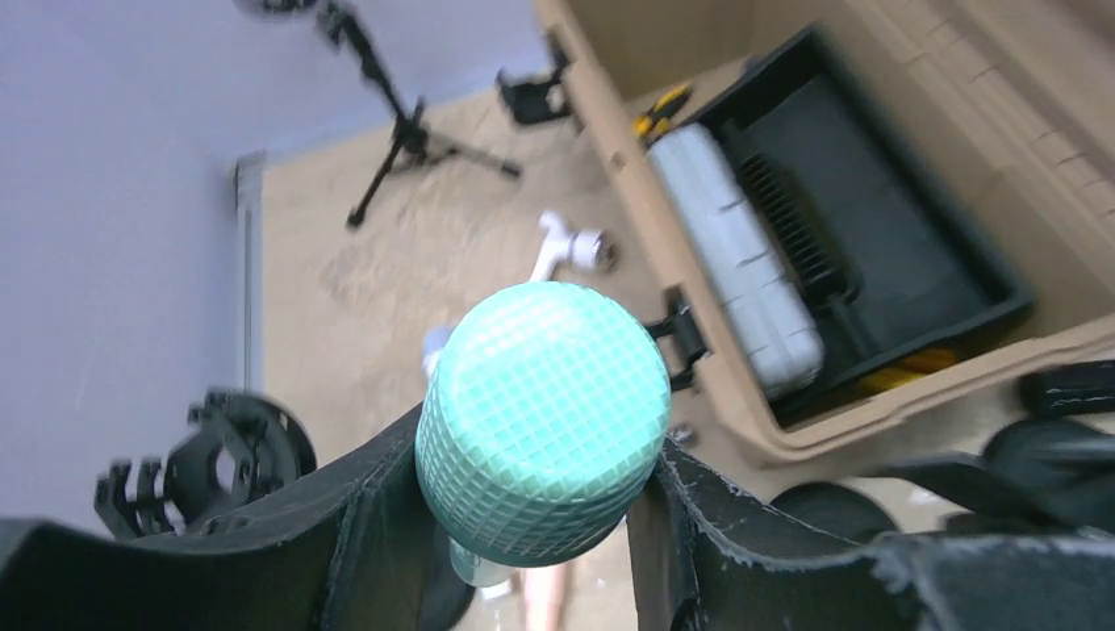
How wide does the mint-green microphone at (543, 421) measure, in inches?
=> 1.9
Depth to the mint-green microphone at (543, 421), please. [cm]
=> 8.8
